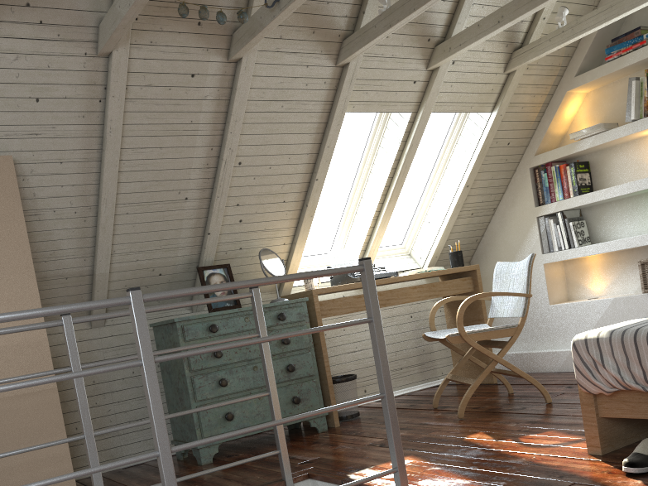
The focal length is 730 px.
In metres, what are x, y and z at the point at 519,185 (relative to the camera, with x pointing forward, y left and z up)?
(5.13, -1.35, 0.39)

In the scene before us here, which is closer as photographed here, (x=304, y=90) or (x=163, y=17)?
(x=163, y=17)

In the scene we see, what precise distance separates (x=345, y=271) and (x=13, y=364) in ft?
5.20

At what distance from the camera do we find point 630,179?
15.2ft

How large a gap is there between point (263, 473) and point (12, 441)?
1.07 meters

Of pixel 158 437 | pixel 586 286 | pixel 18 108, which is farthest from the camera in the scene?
pixel 586 286

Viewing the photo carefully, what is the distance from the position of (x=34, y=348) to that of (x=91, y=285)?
839 mm

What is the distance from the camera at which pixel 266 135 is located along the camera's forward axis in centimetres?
387

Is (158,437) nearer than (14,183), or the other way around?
(158,437)

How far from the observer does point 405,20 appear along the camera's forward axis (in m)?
3.39

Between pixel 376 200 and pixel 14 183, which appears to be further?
pixel 376 200

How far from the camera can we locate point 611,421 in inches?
101

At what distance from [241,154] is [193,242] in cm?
57

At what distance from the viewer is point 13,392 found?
2.98m

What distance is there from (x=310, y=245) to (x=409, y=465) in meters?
2.31

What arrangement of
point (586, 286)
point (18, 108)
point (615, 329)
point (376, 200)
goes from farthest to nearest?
1. point (586, 286)
2. point (376, 200)
3. point (18, 108)
4. point (615, 329)

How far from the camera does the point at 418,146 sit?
4.44 m

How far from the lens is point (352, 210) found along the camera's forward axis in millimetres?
4824

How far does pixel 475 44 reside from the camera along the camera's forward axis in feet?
12.7

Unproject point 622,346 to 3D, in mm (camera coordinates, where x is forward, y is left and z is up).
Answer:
(2375, -986, -339)

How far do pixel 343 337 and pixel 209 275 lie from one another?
1.22 metres

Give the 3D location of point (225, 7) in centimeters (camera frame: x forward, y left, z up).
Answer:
(335, 43, 100)

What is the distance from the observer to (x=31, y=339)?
10.0 ft
